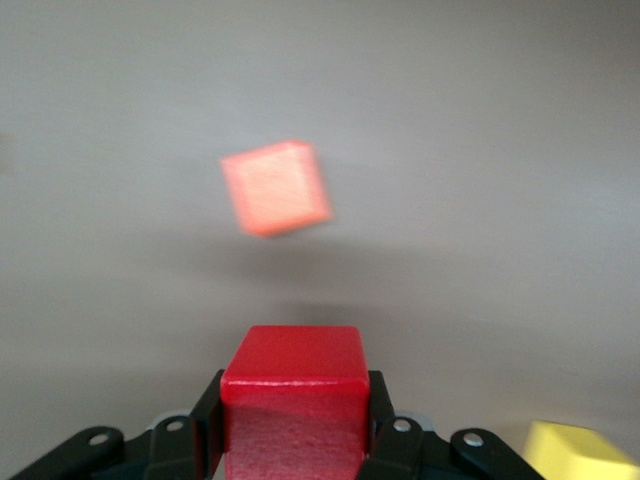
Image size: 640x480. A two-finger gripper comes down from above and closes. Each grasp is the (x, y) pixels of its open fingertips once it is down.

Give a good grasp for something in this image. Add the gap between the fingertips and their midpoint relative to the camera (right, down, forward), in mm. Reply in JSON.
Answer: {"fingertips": [[229, 204], [330, 176]], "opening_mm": 70, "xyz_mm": [-29, -36, 259]}

